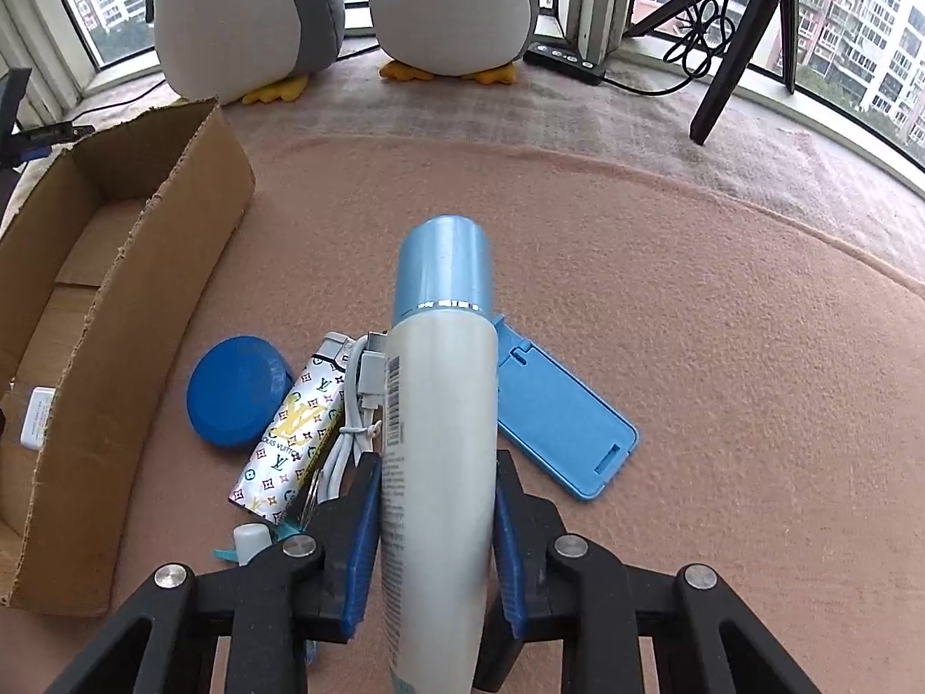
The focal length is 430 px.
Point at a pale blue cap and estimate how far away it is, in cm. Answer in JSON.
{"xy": [445, 256], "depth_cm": 11.4}
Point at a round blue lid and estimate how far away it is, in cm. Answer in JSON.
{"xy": [239, 385], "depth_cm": 16.5}
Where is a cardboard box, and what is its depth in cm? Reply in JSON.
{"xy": [87, 294], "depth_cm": 21.0}
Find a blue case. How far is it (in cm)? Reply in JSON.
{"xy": [562, 423], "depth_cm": 16.0}
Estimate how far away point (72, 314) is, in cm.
20.5
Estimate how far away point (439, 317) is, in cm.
10.5
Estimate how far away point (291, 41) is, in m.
0.26
